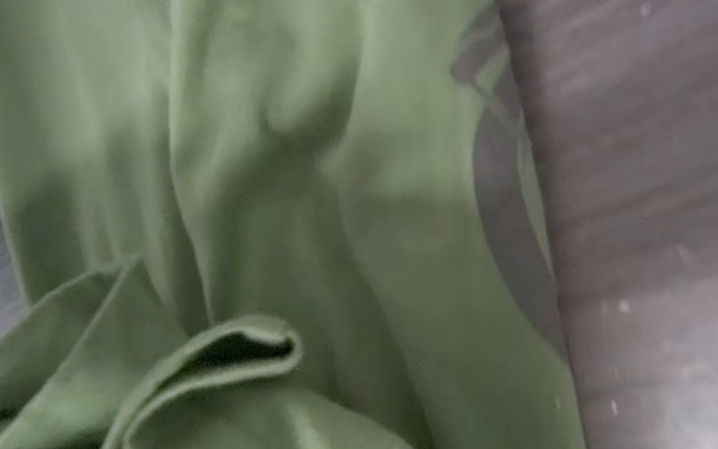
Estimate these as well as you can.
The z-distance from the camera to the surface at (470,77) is 132 mm.
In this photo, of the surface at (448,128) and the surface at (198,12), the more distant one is the surface at (198,12).
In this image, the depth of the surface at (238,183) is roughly 168 mm.
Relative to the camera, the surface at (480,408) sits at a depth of 143 mm.
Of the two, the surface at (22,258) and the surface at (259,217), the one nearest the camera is the surface at (259,217).
